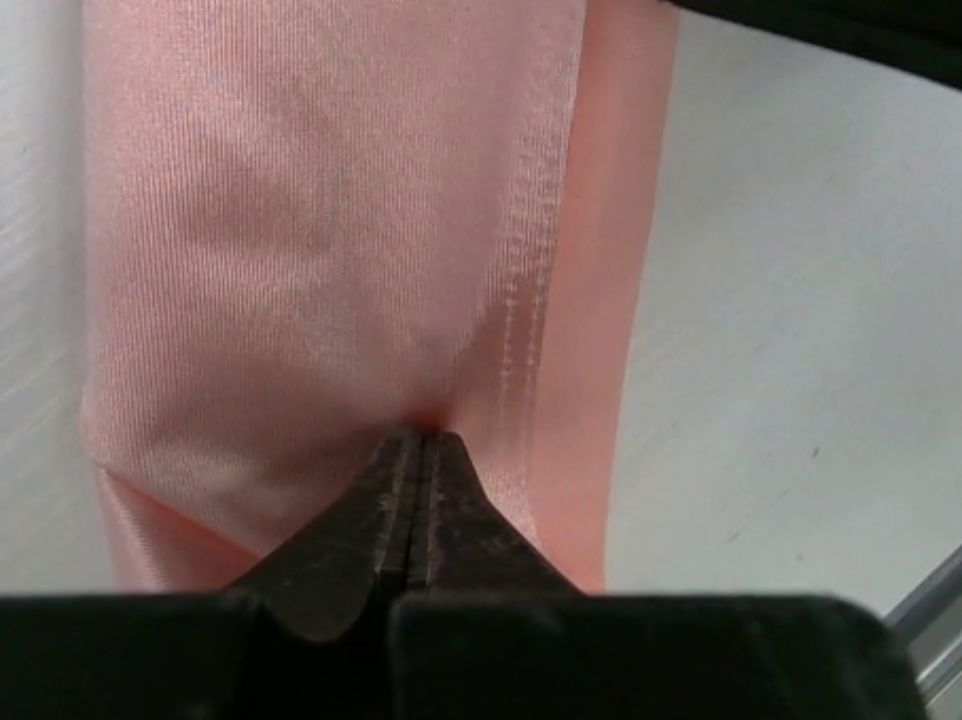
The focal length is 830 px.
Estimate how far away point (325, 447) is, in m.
0.142
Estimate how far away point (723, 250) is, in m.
0.173
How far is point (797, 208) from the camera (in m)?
0.178
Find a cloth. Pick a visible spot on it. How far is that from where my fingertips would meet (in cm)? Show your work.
Where the fingertips would meet: at (424, 443), depth ≈ 14.9 cm
Cloth: at (378, 70), depth ≈ 12.7 cm
Ahead = object depth − fingertip depth = 12.7 − 14.9 = -2.2 cm
Right of the fingertips ≈ -0.6 cm
Down from the fingertips ≈ -5.9 cm
Distance = √(ahead² + right² + down²) = √((-2.2)² + (-0.6)² + (-5.9)²) = 6.3 cm
